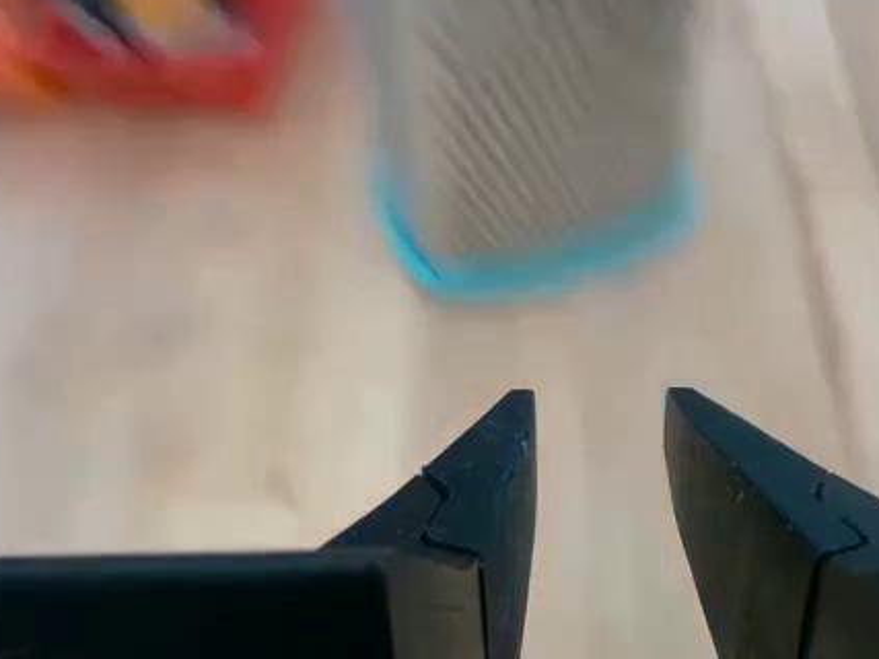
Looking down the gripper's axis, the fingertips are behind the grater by 115 millimeters.
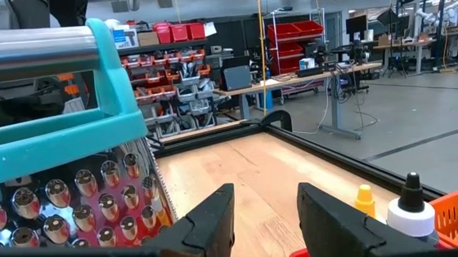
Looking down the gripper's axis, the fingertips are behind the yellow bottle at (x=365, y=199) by 46 millimeters.
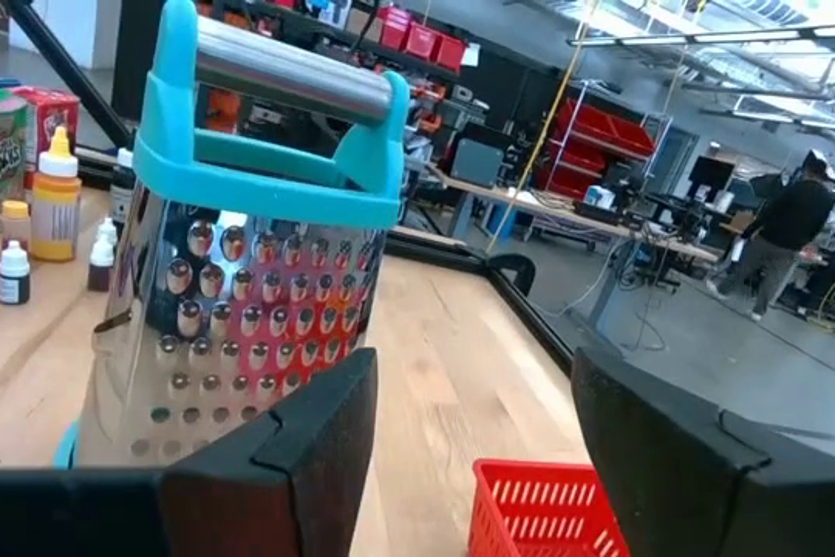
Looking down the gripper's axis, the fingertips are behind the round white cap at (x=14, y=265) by 256 millimeters.
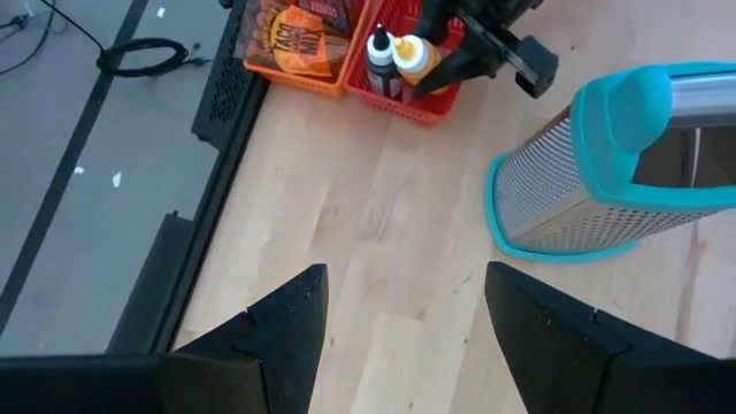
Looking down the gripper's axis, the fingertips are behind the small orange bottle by 262 millimeters.
